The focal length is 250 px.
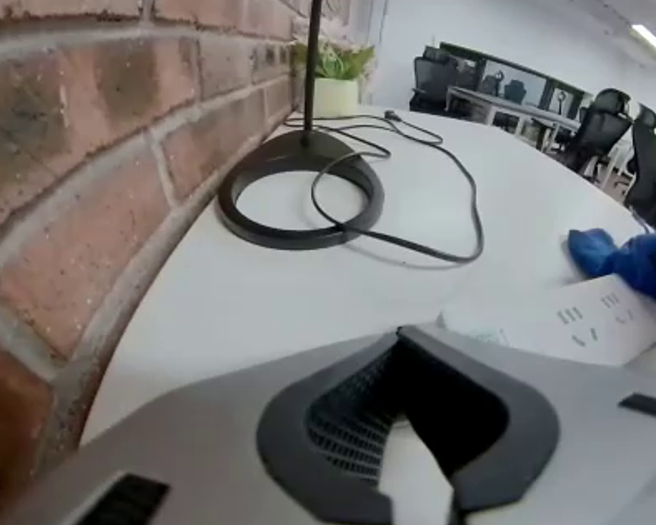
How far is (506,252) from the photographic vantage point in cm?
17.3

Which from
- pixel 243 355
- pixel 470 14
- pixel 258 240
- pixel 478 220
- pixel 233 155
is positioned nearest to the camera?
pixel 243 355

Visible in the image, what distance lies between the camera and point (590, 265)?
0.143m

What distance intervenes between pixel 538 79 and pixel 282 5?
4.347 metres

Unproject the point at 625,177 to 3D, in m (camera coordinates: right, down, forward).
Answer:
(4.142, -0.977, 1.839)

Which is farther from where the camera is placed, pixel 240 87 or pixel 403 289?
pixel 240 87

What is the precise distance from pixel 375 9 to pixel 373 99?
4.092 ft

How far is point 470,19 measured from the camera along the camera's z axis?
1.977 metres

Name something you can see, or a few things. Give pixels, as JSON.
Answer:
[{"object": "strip", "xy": [583, 322]}]

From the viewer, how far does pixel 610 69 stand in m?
1.611

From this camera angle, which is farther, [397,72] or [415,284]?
[397,72]

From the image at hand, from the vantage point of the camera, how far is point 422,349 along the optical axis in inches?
3.56

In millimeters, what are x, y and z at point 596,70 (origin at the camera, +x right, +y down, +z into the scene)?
(4205, -2946, 1740)

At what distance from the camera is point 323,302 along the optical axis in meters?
0.146

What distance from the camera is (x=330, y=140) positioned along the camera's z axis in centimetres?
28.5

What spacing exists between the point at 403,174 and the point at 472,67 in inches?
151.03

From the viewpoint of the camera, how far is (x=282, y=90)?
1.264 feet

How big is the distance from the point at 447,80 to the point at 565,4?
2.615m
